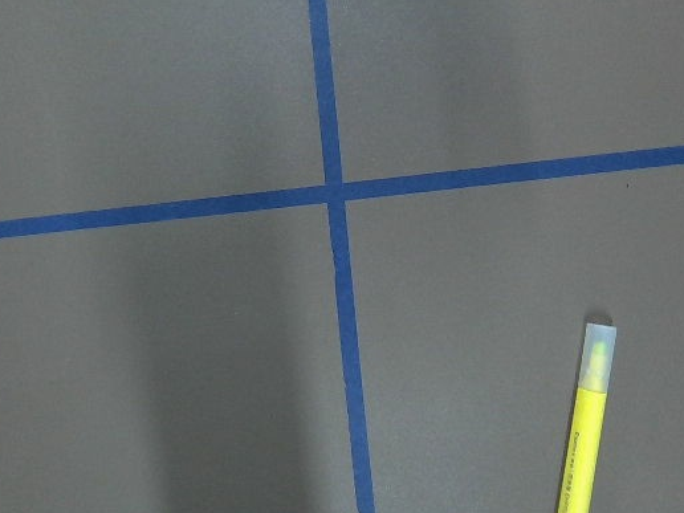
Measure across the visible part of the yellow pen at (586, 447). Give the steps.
Actual size ≈ 1.6 cm
Edges: (567, 444), (598, 449)
Size in the image = √((598 − 567)² + (449 − 444)²) = 31 px
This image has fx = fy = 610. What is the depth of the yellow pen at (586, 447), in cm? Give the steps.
Depth = focal length × actual size / size in the image = 610 × 1.6 / 31 = 31.5 cm
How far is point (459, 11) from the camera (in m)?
0.337
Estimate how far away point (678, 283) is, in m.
0.336
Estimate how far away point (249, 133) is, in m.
0.347
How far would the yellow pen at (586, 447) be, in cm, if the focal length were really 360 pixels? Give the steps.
Depth = focal length × actual size / size in the image = 360 × 1.6 / 31 = 18.6 cm
